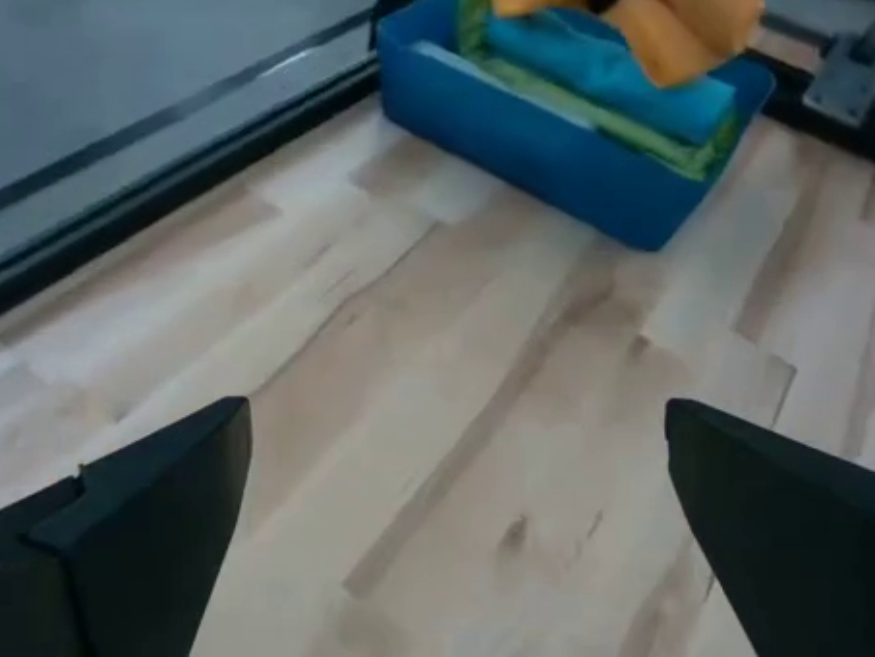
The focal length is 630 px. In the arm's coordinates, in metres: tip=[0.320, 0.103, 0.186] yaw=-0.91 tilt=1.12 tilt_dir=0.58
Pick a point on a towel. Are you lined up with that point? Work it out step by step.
Towel: at (588, 64)
Where the gripper would land if lowered straight down: below the image
Offset right in the image ≈ 0.146 m
Offset up in the image ≈ 0.402 m
Image right, in the arm's axes = (cos(yaw), sin(yaw)) = (cos(-0.91), sin(-0.91)) = (0.614, -0.790)
Image up, in the arm's axes = (-sin(yaw), cos(yaw)) = (0.790, 0.614)
Move = offset right × image right + offset up × image up = 0.146 × (0.614, -0.790) + 0.402 × (0.790, 0.614) = (0.407, 0.131) m
Goal = tip + move = (0.320, 0.103) + (0.407, 0.131) = (0.727, 0.234) m
Length of the move = √(0.407² + 0.131²) = 0.428 m
Lined up (within 0.02 m)? 0.428 ≥ 0.02, so no
